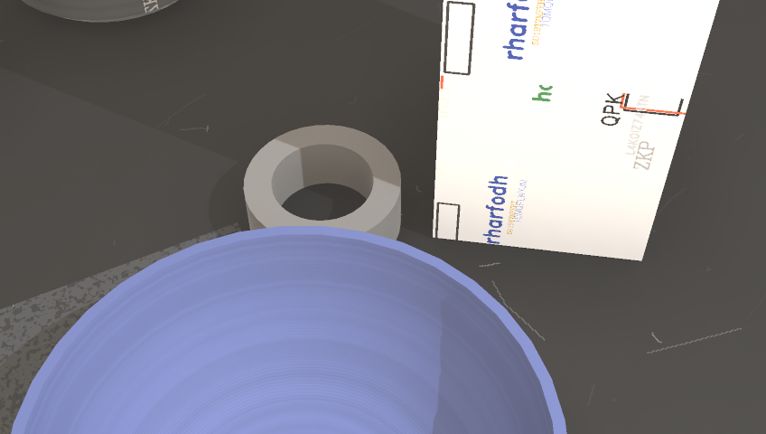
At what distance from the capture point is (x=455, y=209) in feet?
1.072

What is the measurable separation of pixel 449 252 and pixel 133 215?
0.343 feet

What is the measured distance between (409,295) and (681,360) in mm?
87

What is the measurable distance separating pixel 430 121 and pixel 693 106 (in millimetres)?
94

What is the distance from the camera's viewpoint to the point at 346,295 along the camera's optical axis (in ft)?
0.957

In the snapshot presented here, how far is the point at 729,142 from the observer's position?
0.366 m

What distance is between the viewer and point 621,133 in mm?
291

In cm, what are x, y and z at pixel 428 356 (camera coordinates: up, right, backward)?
(-3.8, 1.2, -28.6)

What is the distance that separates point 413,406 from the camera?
28.9cm

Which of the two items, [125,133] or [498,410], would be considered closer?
[498,410]

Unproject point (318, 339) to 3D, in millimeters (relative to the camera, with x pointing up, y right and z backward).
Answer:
(-34, -18, -296)

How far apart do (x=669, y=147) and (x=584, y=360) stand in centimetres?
6.7

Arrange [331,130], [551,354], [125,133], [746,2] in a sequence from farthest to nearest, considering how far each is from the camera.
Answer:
[746,2] > [125,133] > [331,130] > [551,354]

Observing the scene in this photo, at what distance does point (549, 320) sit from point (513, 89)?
0.076 metres

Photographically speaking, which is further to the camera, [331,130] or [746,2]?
[746,2]

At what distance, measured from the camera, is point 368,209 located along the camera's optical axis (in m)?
0.323

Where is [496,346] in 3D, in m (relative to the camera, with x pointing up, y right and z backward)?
(-0.033, 0.029, -0.269)

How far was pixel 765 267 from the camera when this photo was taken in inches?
13.05

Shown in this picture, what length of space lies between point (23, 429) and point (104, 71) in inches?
7.07

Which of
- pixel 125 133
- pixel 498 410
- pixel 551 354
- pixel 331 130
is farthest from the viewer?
pixel 125 133

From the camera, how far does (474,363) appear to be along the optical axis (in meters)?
0.277

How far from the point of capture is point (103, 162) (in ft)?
1.188

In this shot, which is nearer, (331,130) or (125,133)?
(331,130)
